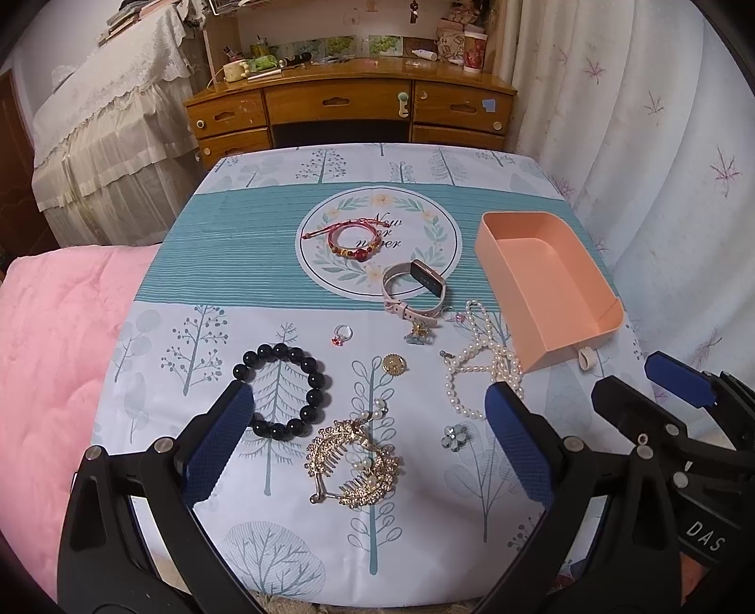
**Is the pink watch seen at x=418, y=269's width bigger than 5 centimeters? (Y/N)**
Y

